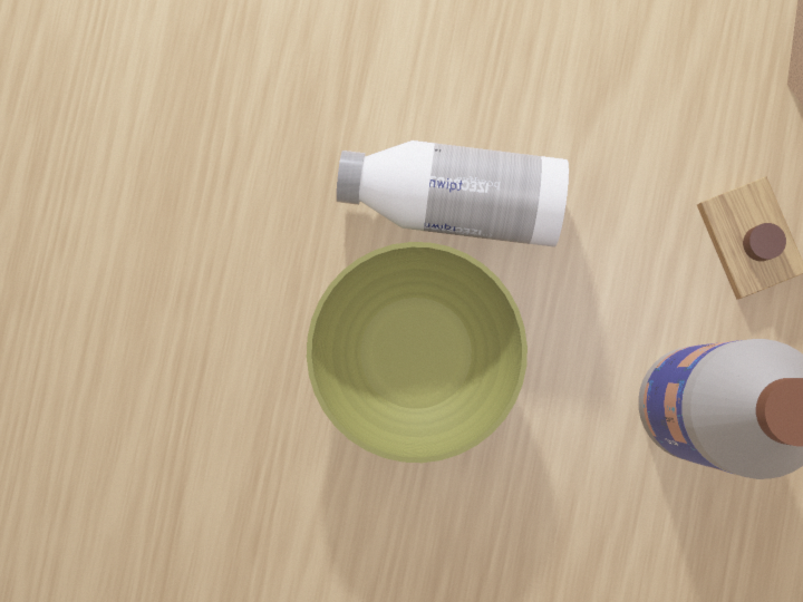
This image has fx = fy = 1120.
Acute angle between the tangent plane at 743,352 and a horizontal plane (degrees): 59°
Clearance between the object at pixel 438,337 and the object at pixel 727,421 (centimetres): 7.2 centimetres
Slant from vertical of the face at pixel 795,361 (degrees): 31°
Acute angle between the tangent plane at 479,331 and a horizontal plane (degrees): 40°
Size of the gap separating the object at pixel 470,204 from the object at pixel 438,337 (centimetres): 1.1 centimetres
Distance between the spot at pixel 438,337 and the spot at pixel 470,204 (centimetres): 8.6 centimetres
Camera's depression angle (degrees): 86°
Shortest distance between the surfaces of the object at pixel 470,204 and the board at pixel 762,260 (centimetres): 8.4 centimetres
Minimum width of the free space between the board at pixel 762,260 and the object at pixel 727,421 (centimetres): 3.3 centimetres
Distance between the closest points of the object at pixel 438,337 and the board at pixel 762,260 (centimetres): 13.1 centimetres
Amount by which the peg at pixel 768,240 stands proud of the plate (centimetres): 1.3 centimetres
